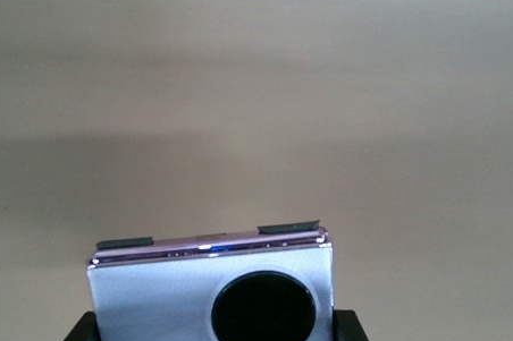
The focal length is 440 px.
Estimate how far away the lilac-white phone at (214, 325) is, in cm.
13.8
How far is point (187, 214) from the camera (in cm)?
30.1
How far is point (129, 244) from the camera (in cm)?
13.9
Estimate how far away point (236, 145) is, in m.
0.286
